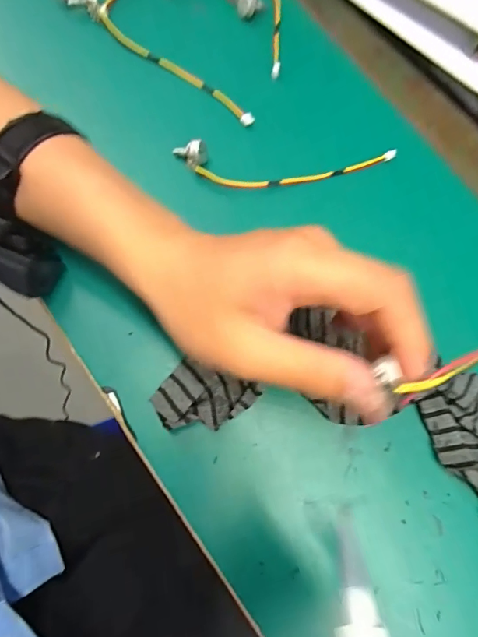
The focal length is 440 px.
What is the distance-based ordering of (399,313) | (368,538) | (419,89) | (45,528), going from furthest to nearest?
(45,528) > (419,89) > (368,538) > (399,313)

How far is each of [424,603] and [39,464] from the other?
36.1 cm

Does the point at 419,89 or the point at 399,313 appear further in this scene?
the point at 419,89

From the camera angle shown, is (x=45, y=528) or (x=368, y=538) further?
(x=45, y=528)

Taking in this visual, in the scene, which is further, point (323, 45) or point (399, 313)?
point (323, 45)

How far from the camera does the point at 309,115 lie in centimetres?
38.1

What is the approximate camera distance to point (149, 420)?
11.06 inches

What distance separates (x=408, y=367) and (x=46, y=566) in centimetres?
36.9

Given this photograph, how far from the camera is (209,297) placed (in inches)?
7.58

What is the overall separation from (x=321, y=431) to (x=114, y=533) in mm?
242

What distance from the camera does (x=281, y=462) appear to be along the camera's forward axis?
0.910 ft

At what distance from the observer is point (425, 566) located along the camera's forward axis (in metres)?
0.264

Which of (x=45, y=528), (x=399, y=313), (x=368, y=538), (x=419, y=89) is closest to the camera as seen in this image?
(x=399, y=313)

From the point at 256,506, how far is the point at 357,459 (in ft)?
0.231

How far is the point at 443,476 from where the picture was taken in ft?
0.910

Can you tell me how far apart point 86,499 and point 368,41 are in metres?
0.478

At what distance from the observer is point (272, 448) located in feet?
0.917

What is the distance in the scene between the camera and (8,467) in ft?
1.408

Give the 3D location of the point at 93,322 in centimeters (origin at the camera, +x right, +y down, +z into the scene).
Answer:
(-10.0, 0.2, 29.9)

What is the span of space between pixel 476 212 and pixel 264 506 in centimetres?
25.6

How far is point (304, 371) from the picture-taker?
18.2 cm

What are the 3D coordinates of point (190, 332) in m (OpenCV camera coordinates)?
(-0.022, 0.006, 0.201)

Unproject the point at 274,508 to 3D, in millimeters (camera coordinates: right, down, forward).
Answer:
(22, 118, 271)
